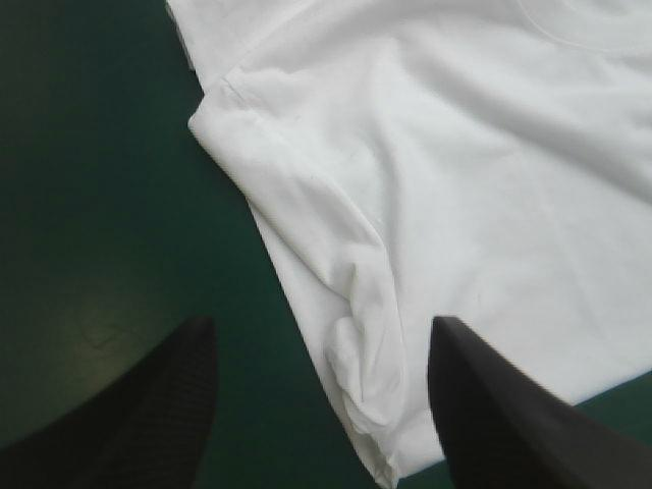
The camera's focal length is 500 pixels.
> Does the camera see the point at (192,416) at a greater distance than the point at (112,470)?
Yes.
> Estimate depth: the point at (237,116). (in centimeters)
Approx. 28.8 cm.
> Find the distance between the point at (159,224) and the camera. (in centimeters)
Approx. 29.4 cm.
